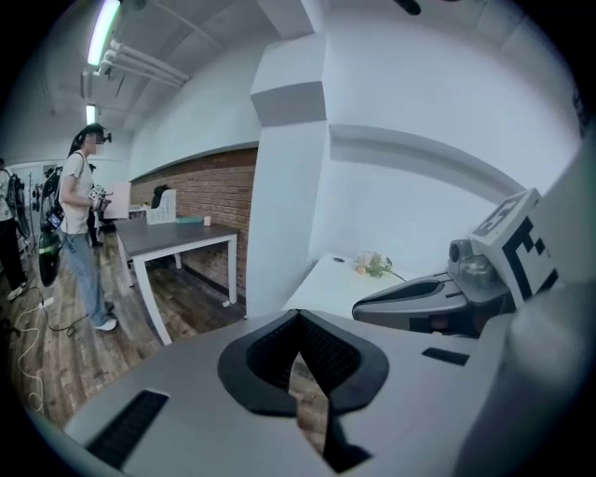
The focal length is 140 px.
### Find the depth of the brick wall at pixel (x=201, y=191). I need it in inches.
50.8 in

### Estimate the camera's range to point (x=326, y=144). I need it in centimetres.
66.4 cm

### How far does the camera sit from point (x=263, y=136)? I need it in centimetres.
74.8 cm

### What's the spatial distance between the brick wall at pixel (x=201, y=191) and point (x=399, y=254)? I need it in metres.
1.833 m

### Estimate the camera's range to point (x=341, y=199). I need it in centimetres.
82.4 cm

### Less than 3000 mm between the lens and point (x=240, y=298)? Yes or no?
Yes

